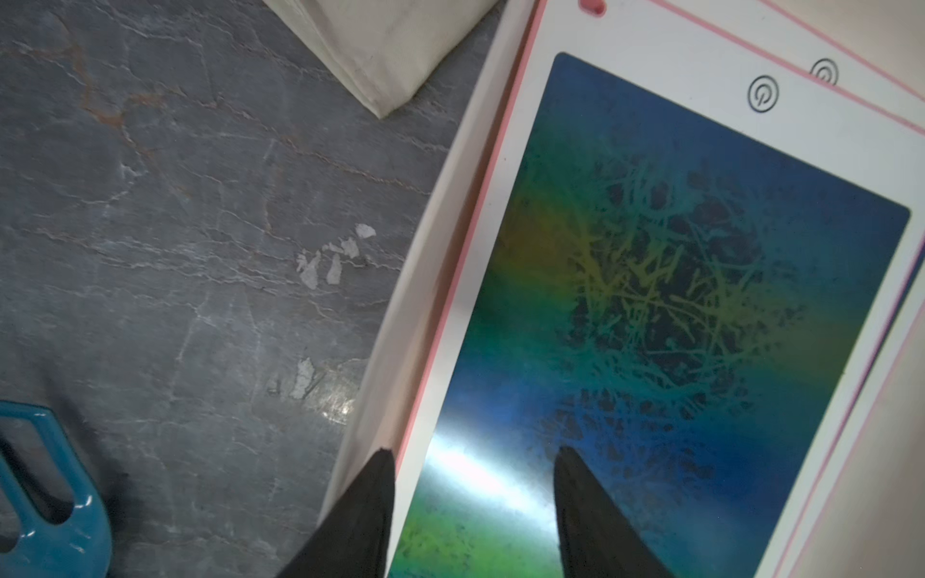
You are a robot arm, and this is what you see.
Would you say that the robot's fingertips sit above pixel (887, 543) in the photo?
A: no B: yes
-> B
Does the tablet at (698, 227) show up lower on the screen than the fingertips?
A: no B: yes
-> A
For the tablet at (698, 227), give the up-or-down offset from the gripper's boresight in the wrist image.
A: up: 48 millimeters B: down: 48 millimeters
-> A
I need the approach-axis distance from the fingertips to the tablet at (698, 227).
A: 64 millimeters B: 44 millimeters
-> A
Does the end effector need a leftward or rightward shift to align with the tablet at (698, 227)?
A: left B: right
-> B
